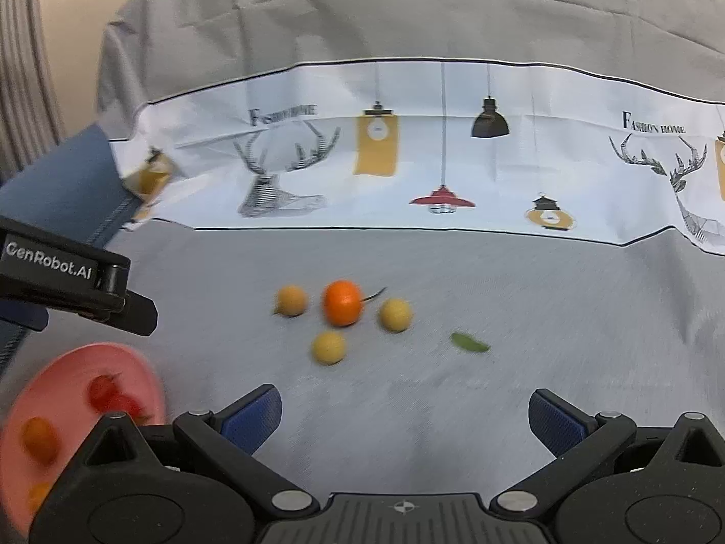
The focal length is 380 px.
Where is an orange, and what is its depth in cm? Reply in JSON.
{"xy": [343, 303], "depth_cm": 32.2}
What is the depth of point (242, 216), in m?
0.479
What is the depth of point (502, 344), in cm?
31.2
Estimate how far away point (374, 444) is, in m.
0.248
